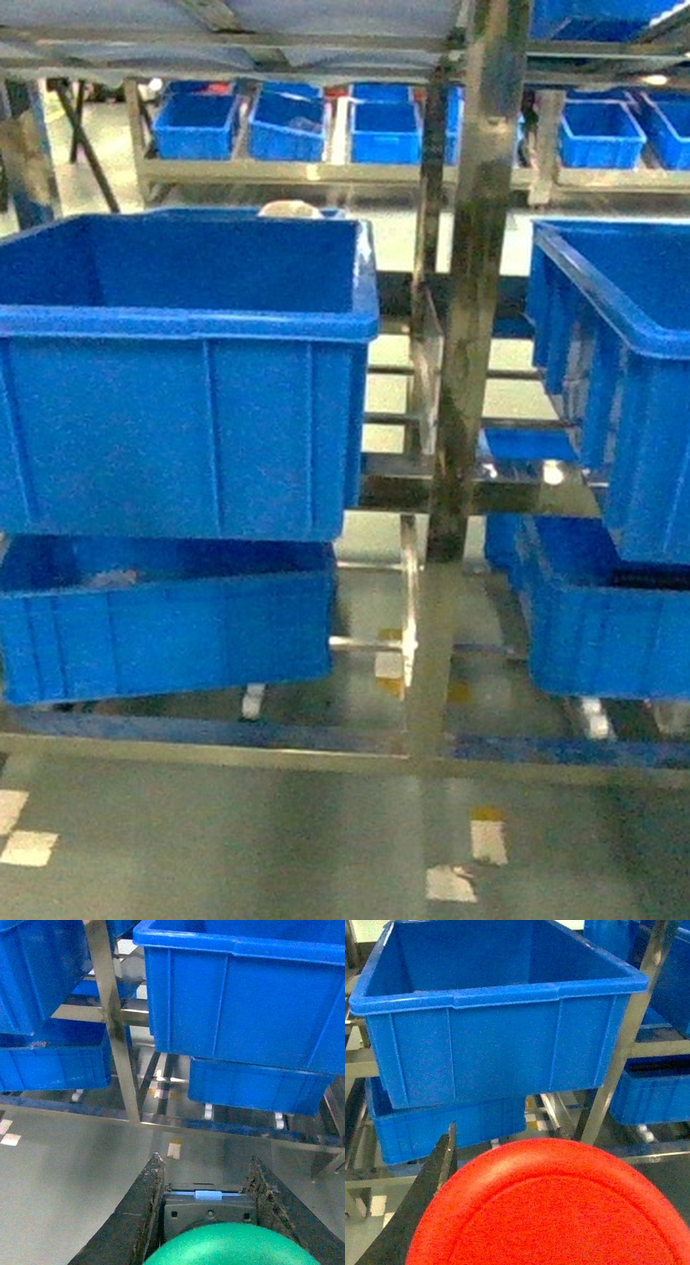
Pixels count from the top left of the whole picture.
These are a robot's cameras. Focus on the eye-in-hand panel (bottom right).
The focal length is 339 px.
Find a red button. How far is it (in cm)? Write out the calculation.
Pixel: (553, 1206)
Opposite edges: (430, 1201), (669, 1201)
Apparent size = 669 − 430 = 239 px
Real size ≈ 4.9 cm
Distance from the camera = focal length × real size / apparent size = 339 × 4.9 / 239 = 7.0 cm
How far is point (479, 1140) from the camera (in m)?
0.95
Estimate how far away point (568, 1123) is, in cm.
105.9
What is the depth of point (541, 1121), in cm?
133.4
